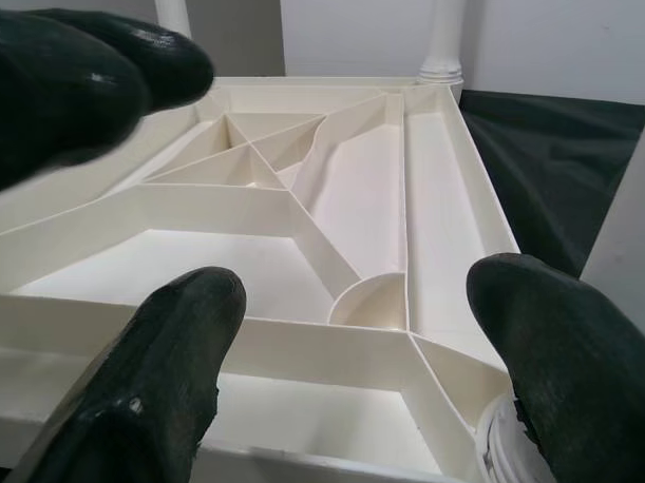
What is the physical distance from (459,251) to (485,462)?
13.7cm

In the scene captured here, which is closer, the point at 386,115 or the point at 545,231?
the point at 545,231

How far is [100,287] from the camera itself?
0.696ft

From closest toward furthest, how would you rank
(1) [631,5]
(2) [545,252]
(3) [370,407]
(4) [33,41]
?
1. (4) [33,41]
2. (3) [370,407]
3. (2) [545,252]
4. (1) [631,5]

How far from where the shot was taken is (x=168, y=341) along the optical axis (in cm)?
6.6

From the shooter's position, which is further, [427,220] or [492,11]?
[492,11]

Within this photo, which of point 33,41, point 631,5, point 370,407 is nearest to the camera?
point 33,41

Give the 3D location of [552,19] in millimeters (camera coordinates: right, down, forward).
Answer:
(233, -226, 433)

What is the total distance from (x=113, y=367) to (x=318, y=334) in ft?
0.300

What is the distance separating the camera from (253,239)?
0.248m

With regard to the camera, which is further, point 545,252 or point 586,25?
point 586,25

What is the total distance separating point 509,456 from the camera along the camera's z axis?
8.9 centimetres

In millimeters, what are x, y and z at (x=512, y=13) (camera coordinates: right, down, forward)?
(197, -237, 443)

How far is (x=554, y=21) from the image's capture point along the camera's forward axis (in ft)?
1.422

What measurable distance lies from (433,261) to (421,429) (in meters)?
0.092

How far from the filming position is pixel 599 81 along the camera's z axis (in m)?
0.441

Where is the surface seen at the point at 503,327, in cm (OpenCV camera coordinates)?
(3.7, 1.8, 8.9)

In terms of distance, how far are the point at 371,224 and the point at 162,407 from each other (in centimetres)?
21.2

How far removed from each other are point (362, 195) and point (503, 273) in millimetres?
213

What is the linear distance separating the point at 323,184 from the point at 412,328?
171 millimetres

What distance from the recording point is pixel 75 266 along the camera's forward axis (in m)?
0.227

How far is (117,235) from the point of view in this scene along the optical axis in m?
0.246

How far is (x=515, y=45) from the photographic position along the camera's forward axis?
454mm
